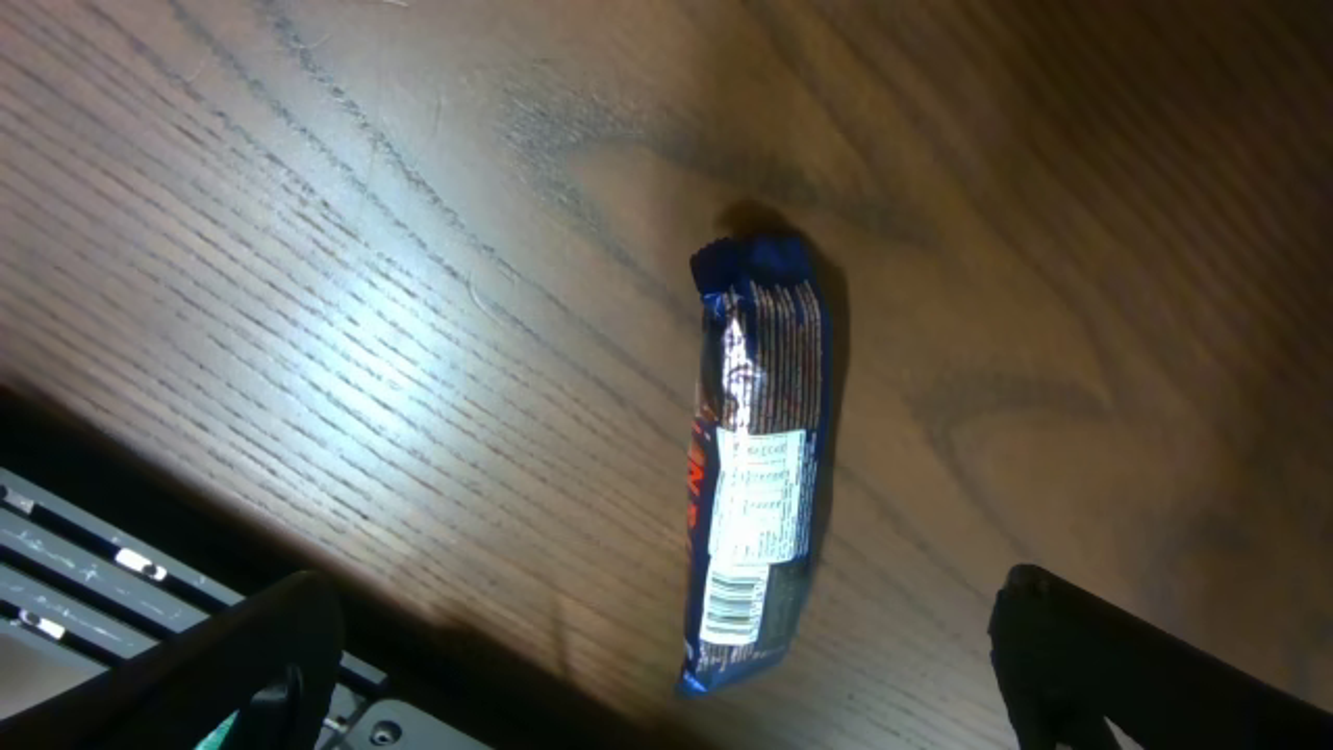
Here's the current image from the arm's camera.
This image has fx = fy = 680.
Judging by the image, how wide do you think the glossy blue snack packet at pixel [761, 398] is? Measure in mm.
39
